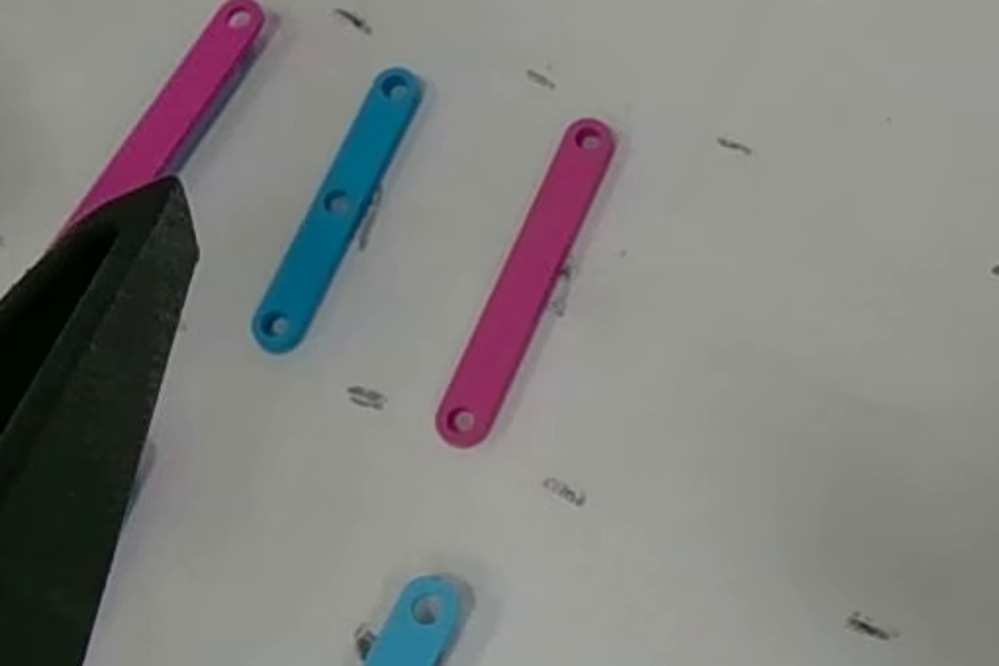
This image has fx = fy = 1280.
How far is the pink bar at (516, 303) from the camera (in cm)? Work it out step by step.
Actual size ≈ 13.0 cm
Endpoints: (453, 445), (599, 120)
Apparent size = √((599 − 453)² + (445 − 120)²) = 356 px
Depth = focal length × actual size ÷ apparent size = 1280 × 13.0 ÷ 356 = 46.7 cm
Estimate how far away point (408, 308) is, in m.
0.45
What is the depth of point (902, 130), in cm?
45.8
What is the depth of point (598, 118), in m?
0.48
